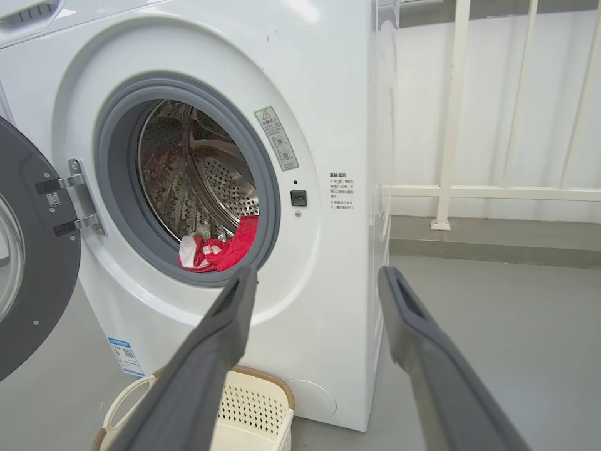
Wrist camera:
[request] I'd like the distance from the camera to the white railing at (532, 193).
a) 27.9 inches b) 70.3 inches c) 44.3 inches
[reply] c
[request] distance from point (578, 205) to the white railing at (532, 193)?
a) 5.0 inches b) 20.5 inches c) 10.2 inches
[reply] c
[request] Please compute the straight-line distance between the cream basket at (250, 413) and point (374, 31).
a) 51.2 inches b) 25.6 inches
[reply] b
[request] Looking at this photo, what's the depth of the white washing machine at (339, 124)?
a) 6.9 inches b) 14.1 inches c) 58.4 inches d) 28.7 inches
[reply] b
[request] Roughly how far is the white washing machine at (339, 124) from point (10, 362) in the actual scene?
a) 24.0 inches b) 14.1 inches c) 8.3 inches
[reply] a
[request] Where along the depth axis is the cream basket at (250, 413), counting from the camera?
a) 22.8 inches b) 36.1 inches
[reply] a
[request] What's nearer the camera in this picture, point (374, 31) or point (238, 116)?
a) point (374, 31) b) point (238, 116)
[reply] a
[request] How far off is point (10, 362) from whoever took this picture?
a) 18.1 inches b) 8.9 inches
[reply] a
